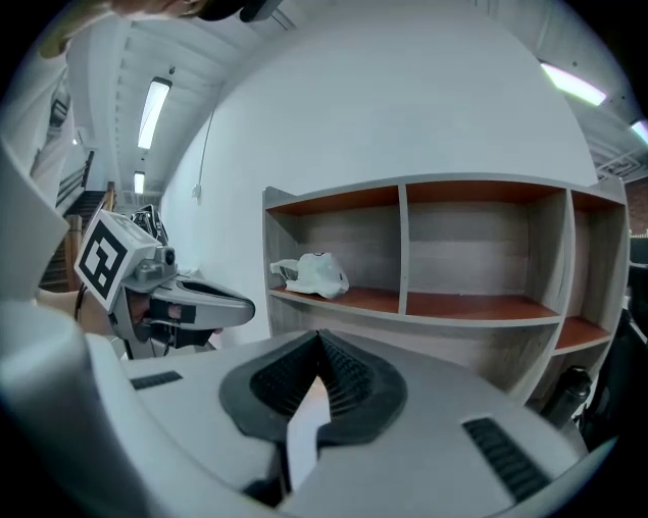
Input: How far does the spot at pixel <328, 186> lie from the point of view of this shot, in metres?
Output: 0.420 metres.
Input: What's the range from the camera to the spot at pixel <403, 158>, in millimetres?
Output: 311 millimetres.
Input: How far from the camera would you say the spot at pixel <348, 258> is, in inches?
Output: 15.8 inches.
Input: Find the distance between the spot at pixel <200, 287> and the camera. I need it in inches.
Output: 6.2 inches.
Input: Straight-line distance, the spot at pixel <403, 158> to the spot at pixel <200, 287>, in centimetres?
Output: 46.8 centimetres.
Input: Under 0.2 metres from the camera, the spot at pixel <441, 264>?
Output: Nope.
